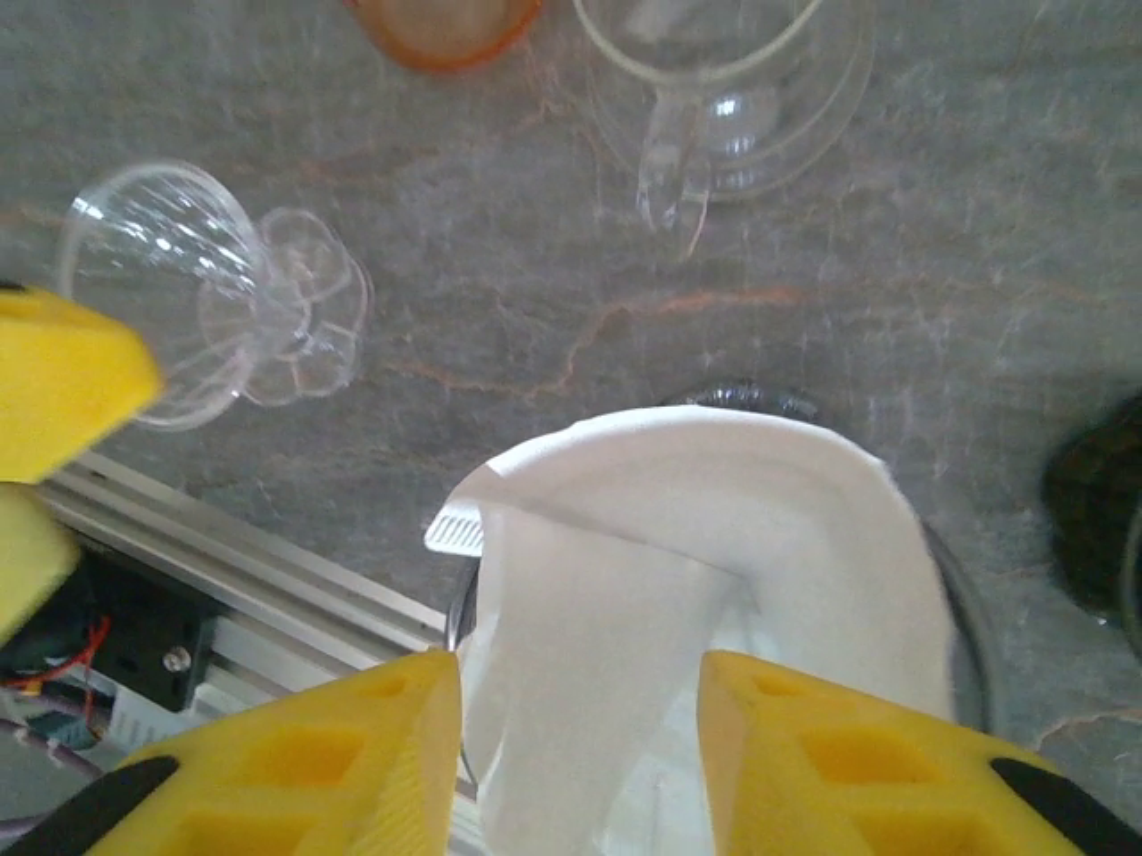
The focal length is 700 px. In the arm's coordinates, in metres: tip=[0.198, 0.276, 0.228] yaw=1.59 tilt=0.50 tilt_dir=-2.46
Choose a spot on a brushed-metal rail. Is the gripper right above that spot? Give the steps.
Brushed-metal rail: pixel (270, 571)
Going straight down, the gripper lands at: (682, 550)
Error right in the image ≈ -0.243 m
Error up in the image ≈ -0.062 m
Image right, in the arm's axes = (cos(yaw), sin(yaw)) = (cos(1.59), sin(1.59)) = (-0.019, 1.000)
Image up, in the arm's axes = (-sin(yaw), cos(yaw)) = (-1.000, -0.019)
Move = error right × image right + error up × image up = -0.243 × (-0.019, 1.000) + (-0.062) × (-1.000, -0.019) = (0.067, -0.242) m
Goal = tip + move = (0.198, 0.276) + (0.067, -0.242) = (0.265, 0.034) m
Length of the move = √(0.067² + (-0.242)²) = 0.251 m
Lined up (within 0.02 m)? 0.251 ≥ 0.02, so no
